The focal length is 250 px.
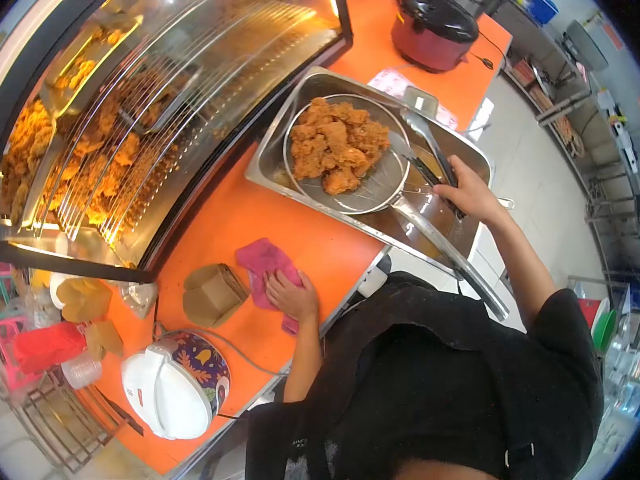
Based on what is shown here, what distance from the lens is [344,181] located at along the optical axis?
559 millimetres

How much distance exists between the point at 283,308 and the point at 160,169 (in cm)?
46.4

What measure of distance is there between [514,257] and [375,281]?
0.369m

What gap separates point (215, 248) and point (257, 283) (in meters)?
0.146

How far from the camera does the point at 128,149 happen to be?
414 mm

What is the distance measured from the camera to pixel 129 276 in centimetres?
53.3

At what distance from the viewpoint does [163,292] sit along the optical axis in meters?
0.598

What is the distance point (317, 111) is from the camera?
0.494 metres

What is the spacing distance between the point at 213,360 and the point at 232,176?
0.504m

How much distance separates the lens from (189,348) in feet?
1.613

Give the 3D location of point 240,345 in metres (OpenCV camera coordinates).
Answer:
(-0.215, 0.290, 0.605)

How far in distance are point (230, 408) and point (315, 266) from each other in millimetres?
539

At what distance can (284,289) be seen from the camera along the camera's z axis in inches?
22.27

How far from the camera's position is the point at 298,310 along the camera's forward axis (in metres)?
0.567

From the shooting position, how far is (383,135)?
540 mm

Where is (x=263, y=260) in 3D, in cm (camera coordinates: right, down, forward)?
(-14.0, 5.1, 60.0)

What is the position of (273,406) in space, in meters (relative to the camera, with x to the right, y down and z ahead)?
(-0.078, 0.289, 0.351)
